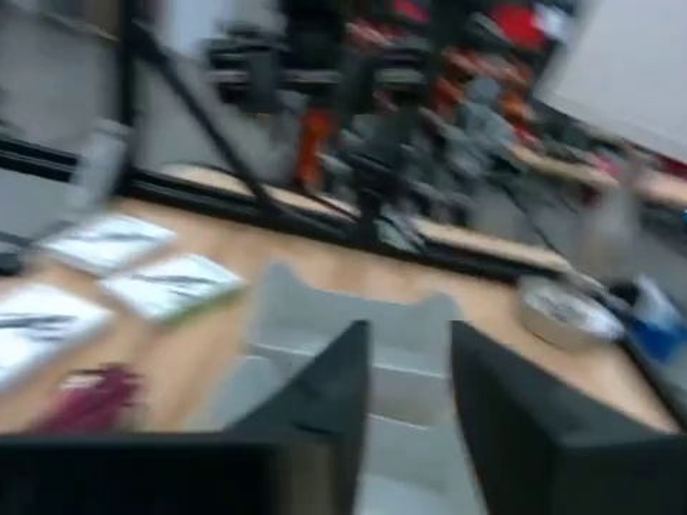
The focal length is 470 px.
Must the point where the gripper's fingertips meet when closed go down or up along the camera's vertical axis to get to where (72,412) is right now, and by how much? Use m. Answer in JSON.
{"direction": "down", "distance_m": 0.081}

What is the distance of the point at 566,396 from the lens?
2.61 inches

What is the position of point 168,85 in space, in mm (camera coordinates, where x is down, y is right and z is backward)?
(-224, -227, -612)

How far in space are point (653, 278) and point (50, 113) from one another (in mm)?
3625

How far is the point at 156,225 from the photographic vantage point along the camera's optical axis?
1.972 ft

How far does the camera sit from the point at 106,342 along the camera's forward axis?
420 mm

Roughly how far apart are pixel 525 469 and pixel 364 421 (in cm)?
3.3

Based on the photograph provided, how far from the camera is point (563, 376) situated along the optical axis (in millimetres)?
516

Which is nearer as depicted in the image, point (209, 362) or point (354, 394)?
point (354, 394)

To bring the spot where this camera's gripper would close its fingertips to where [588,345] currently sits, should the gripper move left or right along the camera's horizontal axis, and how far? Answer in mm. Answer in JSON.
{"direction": "right", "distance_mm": 288}

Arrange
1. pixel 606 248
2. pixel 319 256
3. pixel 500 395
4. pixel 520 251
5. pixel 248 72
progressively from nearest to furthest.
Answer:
1. pixel 500 395
2. pixel 248 72
3. pixel 606 248
4. pixel 319 256
5. pixel 520 251

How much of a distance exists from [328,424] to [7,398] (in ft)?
1.269

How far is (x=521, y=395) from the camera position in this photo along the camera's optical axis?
0.220 feet

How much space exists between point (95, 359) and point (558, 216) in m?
3.559

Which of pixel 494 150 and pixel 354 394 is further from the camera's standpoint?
pixel 494 150

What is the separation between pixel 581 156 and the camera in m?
2.168

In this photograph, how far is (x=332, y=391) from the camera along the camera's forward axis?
0.233 feet

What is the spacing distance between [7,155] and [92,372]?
0.488 m

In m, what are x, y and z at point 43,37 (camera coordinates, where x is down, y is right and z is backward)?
(-1.776, -2.420, -3.840)

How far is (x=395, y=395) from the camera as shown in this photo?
0.364m

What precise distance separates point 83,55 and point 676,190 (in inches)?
162.51

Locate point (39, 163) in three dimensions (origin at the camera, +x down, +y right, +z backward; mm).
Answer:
(-134, -433, -679)

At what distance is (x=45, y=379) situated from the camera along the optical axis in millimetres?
371

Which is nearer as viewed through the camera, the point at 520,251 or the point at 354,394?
the point at 354,394

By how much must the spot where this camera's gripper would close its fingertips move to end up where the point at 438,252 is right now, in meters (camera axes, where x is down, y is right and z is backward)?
(-0.026, 0.129, -0.593)

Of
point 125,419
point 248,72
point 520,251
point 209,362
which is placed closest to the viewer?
point 125,419

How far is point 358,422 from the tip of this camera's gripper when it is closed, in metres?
0.032
